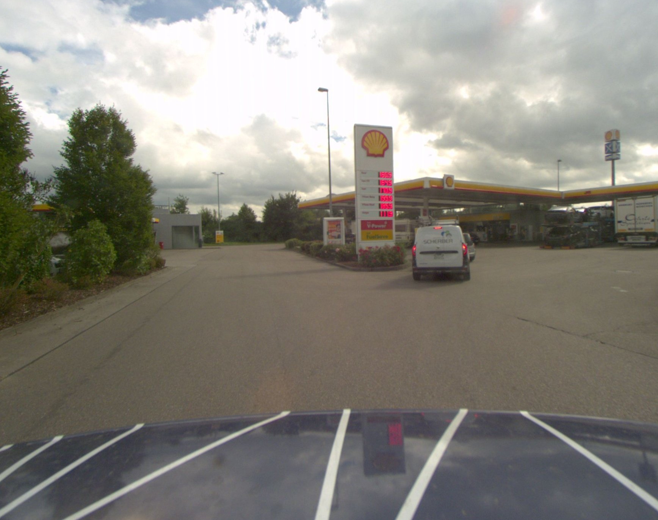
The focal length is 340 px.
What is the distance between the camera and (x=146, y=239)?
41.3 feet

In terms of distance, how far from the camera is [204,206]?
6381 cm

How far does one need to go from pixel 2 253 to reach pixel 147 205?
27.2 ft

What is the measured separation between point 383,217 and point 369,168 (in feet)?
8.52

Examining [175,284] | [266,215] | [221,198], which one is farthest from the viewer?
[266,215]

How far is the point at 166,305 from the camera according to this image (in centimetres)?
885

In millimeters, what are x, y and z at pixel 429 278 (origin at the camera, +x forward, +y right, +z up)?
(12802, 3799, -674)

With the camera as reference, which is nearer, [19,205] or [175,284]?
[19,205]

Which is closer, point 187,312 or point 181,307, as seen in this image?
point 187,312

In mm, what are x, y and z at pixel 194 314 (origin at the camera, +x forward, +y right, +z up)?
(7795, -2902, -1156)

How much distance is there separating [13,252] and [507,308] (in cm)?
874

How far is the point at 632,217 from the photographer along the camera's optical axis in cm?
2536

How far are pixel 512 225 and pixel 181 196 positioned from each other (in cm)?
5442

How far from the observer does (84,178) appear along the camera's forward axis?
11523mm

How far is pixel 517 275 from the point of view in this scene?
12.5 m

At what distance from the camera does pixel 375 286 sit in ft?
37.0

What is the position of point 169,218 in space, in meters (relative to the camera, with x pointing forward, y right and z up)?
(44.34, -19.82, 5.29)

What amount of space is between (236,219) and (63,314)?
59.7 meters

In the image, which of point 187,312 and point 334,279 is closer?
point 187,312

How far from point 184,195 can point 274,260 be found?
47.8 metres

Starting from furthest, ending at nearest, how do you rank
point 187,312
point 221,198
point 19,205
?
point 221,198
point 187,312
point 19,205

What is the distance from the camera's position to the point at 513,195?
34.1 metres

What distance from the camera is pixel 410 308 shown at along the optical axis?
7679 mm
